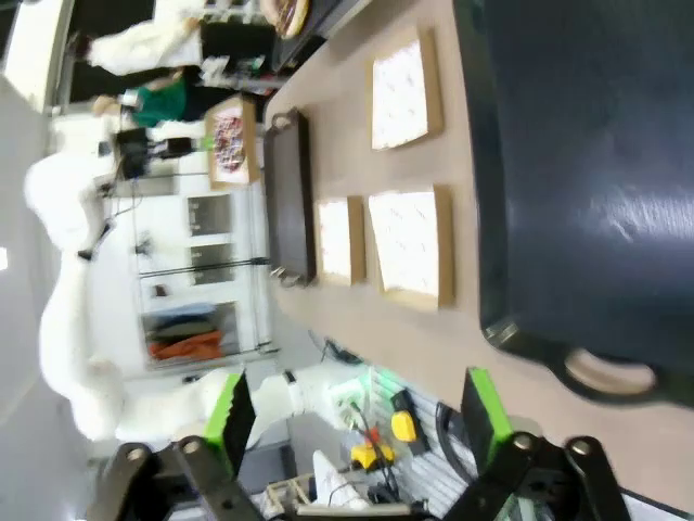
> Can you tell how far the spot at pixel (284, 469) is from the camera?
Its depth is about 417.5 cm.
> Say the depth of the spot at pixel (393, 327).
I'd estimate 57.8 cm.
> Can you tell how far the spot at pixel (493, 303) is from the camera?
Approximately 37.4 cm.
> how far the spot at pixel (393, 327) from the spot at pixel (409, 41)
It's about 40.3 cm.
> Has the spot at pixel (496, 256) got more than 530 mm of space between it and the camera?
nope
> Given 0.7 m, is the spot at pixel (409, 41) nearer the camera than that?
yep
